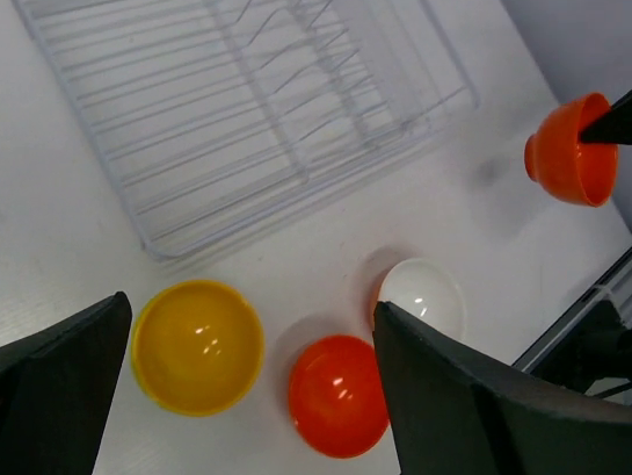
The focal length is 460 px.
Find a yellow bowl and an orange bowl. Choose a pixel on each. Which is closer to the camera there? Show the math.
Yellow bowl: pixel (196, 342), depth ≈ 41.5 cm
Orange bowl: pixel (335, 394), depth ≈ 46.1 cm
Compare the depths: 41.5 < 46.1
Closer to the camera: yellow bowl
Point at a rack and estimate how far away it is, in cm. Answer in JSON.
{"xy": [238, 100], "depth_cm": 51.4}
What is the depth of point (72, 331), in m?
0.11
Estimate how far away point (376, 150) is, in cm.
57.4
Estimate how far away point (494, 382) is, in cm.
8.1
